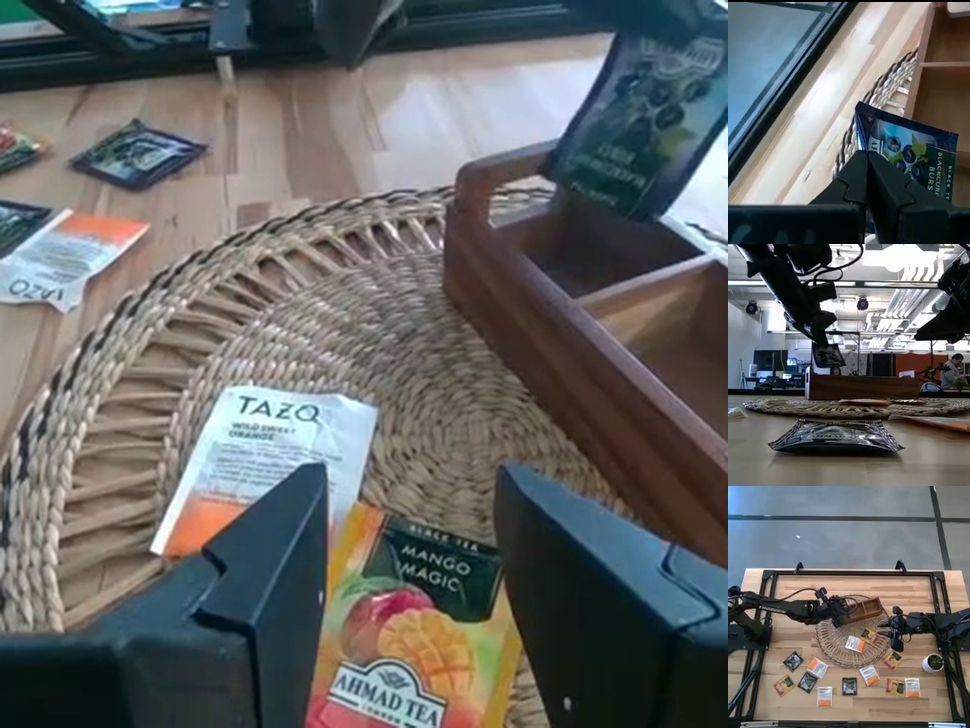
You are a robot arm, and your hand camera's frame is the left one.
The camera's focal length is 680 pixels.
Query: In the wrist image, what vertical offset does the mango sachet at (396, 620) have from the end effector's pointing axis (inches)? A rough figure will do.
Result: Should be 3 inches down.
Query: Is the white-orange Tazo sachet at (264, 440) to the gripper's left or to its right?
Result: I'd say left.
